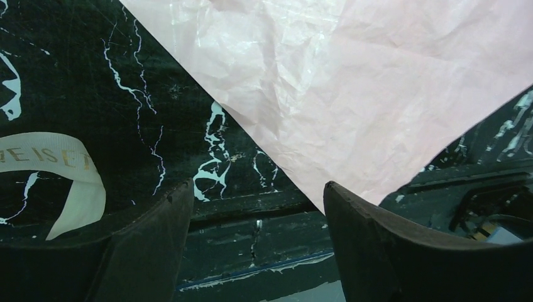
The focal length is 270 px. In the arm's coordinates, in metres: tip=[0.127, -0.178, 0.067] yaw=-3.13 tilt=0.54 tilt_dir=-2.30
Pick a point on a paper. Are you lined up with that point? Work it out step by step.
Paper: pixel (354, 82)
Going straight down, the gripper lands at: (230, 146)
Gap right in the picture ≈ 0.094 m
Gap up in the picture ≈ 0.039 m
Picture right, in the arm's axes = (cos(yaw), sin(yaw)) = (cos(-3.13), sin(-3.13)) = (-1.000, -0.012)
Picture up, in the arm's axes = (-sin(yaw), cos(yaw)) = (0.012, -1.000)
Move = gap right × picture right + gap up × picture up = 0.094 × (-1.000, -0.012) + 0.039 × (0.012, -1.000) = (-0.094, -0.040) m
Goal = tip + move = (0.127, -0.178) + (-0.094, -0.040) = (0.033, -0.218) m
Length of the move = √((-0.094)² + (-0.040)²) = 0.102 m
Lined up (within 0.02 m)? 0.102 ≥ 0.02, so no
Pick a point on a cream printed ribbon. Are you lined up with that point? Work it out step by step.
Cream printed ribbon: pixel (50, 152)
Going straight down, the gripper lands at: (230, 146)
Gap right in the picture ≈ -0.101 m
Gap up in the picture ≈ 0.019 m, ignoring height (the point only appears below the landing spot because of the viewpoint)
Picture right, in the arm's axes = (cos(yaw), sin(yaw)) = (cos(-3.13), sin(-3.13)) = (-1.000, -0.012)
Picture up, in the arm's axes = (-sin(yaw), cos(yaw)) = (0.012, -1.000)
Move = gap right × picture right + gap up × picture up = -0.101 × (-1.000, -0.012) + 0.019 × (0.012, -1.000) = (0.101, -0.018) m
Goal = tip + move = (0.127, -0.178) + (0.101, -0.018) = (0.228, -0.196) m
Length of the move = √(0.101² + (-0.018)²) = 0.103 m
Lined up (within 0.02 m)? 0.103 ≥ 0.02, so no
